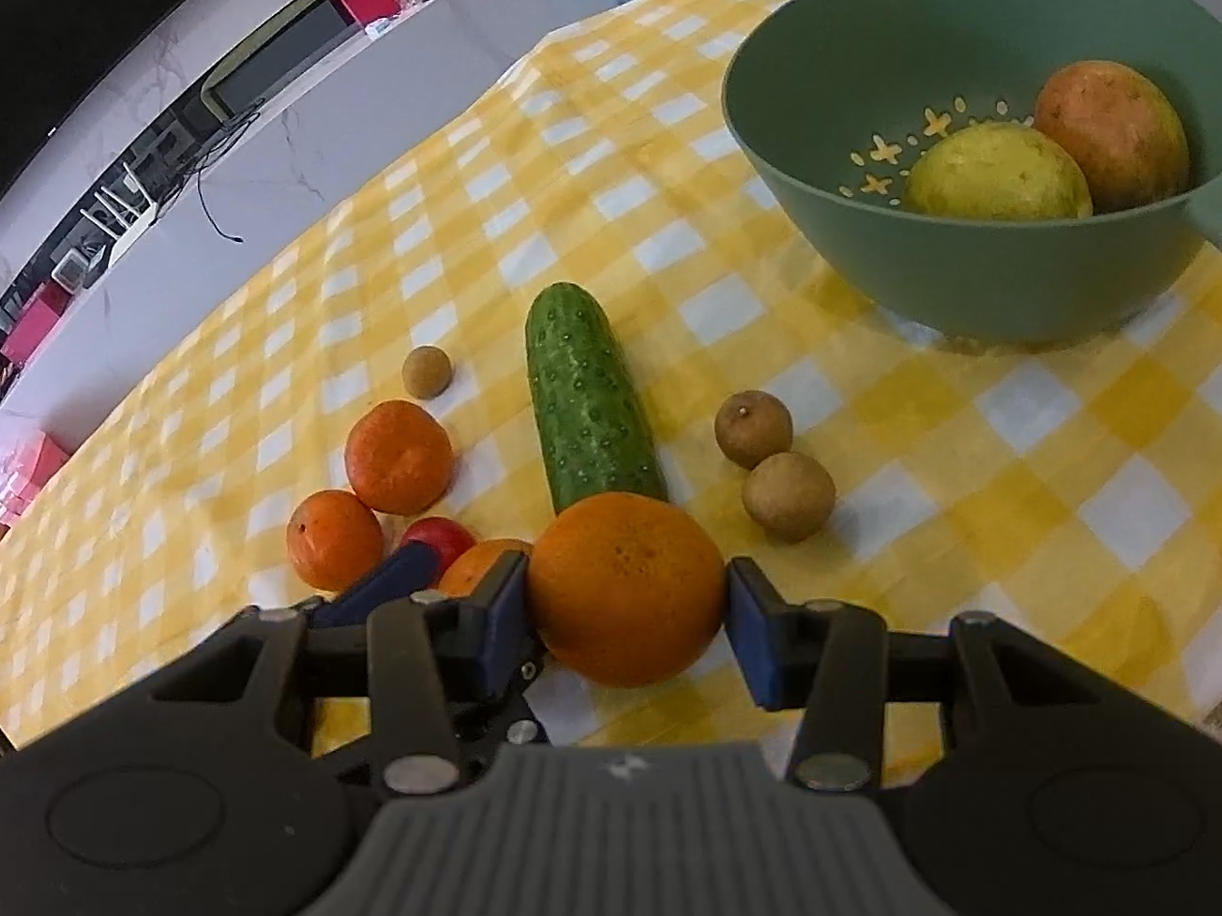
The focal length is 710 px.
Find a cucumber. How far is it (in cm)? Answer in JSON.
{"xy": [590, 419], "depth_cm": 23.1}
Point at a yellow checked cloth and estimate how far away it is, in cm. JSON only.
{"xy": [1153, 491], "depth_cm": 16.6}
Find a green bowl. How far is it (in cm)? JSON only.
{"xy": [855, 72], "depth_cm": 27.7}
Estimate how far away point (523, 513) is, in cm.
26.7
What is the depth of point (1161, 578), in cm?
15.2
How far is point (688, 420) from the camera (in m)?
0.257
